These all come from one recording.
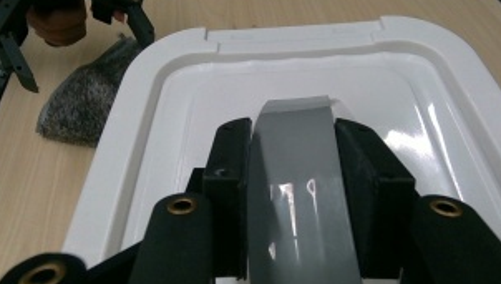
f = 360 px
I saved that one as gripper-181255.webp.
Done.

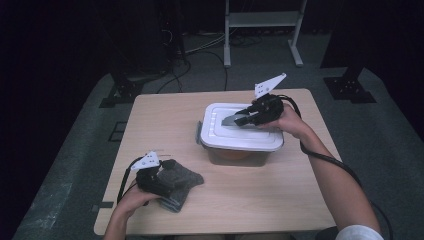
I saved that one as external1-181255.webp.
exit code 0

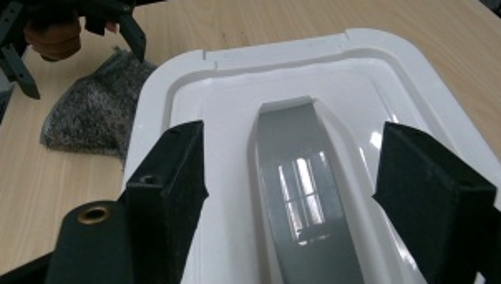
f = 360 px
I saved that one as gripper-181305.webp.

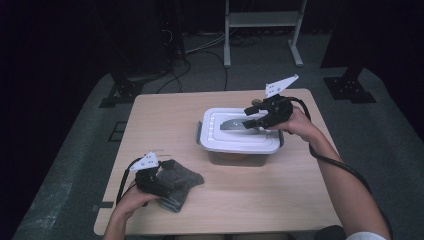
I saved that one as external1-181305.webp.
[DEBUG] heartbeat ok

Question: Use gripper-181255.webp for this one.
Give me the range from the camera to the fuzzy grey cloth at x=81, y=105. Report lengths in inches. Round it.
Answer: 13 inches

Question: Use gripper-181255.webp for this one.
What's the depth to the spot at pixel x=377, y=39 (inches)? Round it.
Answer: 7 inches

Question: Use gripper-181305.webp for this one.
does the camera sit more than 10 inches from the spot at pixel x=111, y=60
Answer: yep

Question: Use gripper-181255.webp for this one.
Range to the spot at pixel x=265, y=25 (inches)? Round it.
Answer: 17 inches

